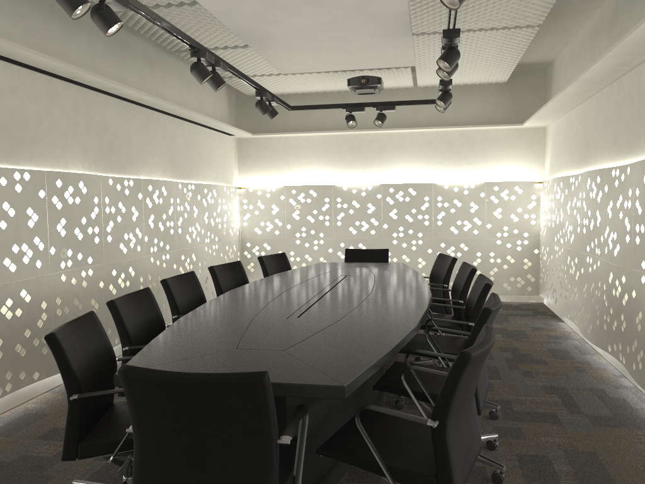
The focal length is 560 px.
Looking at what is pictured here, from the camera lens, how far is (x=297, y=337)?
2200 mm

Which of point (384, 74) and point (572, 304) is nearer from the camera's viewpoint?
point (572, 304)

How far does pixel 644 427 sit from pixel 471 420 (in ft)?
5.48

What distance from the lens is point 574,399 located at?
332 cm

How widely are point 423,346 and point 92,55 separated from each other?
10.2ft

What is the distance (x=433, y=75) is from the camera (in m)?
5.82

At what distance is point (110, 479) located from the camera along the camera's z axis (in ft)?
7.93

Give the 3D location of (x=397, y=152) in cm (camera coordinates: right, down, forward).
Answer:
(90, -108, 672)

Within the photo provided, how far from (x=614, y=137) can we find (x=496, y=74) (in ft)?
6.76

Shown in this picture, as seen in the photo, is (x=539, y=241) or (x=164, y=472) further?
(x=539, y=241)

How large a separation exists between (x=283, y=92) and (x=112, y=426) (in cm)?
515

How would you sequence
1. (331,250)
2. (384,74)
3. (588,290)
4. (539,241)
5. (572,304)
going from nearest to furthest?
(588,290) → (572,304) → (384,74) → (539,241) → (331,250)

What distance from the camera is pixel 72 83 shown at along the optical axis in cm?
381

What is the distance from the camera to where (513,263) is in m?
6.42

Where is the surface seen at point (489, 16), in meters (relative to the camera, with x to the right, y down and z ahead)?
(1.19, -1.60, 3.97)

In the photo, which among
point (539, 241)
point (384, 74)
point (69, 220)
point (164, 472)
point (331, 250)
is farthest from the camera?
point (331, 250)

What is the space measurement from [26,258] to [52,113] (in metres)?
0.97

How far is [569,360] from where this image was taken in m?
4.13

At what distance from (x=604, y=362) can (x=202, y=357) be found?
332cm

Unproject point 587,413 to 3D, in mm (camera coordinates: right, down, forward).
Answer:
(1470, 953, 3101)

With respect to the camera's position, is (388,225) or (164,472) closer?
(164,472)

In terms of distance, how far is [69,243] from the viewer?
3.74 m

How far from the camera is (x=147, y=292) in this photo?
9.50 ft
